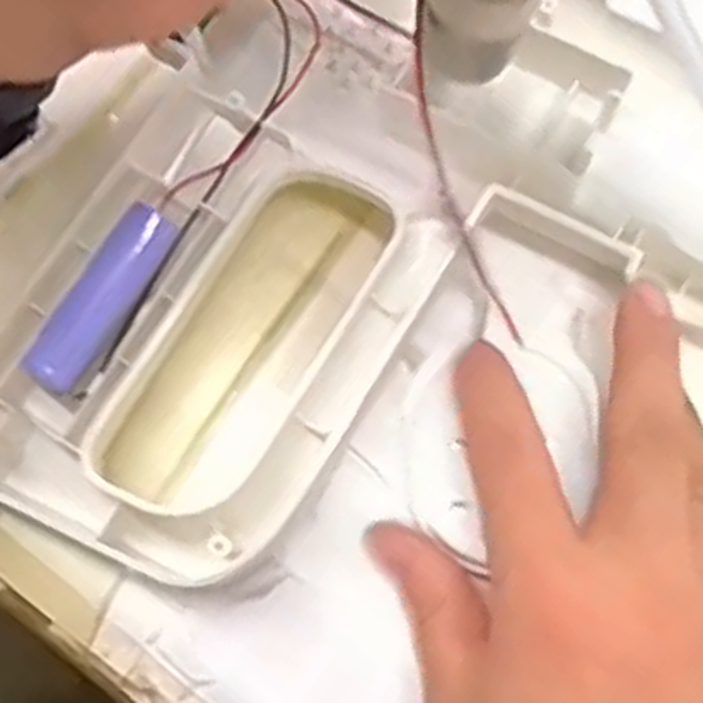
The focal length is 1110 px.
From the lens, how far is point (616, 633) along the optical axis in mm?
220

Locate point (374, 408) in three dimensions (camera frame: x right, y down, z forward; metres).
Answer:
(0.006, 0.015, 0.290)

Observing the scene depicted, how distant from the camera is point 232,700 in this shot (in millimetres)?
278

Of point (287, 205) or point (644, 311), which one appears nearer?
point (644, 311)

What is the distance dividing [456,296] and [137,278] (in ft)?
0.269

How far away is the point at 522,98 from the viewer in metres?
0.310

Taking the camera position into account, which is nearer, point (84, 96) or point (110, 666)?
point (110, 666)

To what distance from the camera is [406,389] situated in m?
0.291

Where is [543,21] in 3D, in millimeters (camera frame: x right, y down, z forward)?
(50, -87, 286)

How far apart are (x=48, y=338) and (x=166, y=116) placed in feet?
0.217

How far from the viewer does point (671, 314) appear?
270 mm

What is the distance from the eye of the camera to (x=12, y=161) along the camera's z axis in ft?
1.019

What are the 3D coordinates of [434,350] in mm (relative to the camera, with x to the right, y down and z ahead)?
(22, 0, 291)

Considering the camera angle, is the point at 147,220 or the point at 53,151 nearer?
the point at 147,220

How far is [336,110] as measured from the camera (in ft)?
1.001

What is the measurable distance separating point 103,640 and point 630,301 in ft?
0.511

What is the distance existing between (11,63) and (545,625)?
5.90 inches

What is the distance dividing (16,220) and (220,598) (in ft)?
0.383

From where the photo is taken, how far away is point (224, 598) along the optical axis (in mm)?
283

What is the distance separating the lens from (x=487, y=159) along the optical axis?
30.0 centimetres
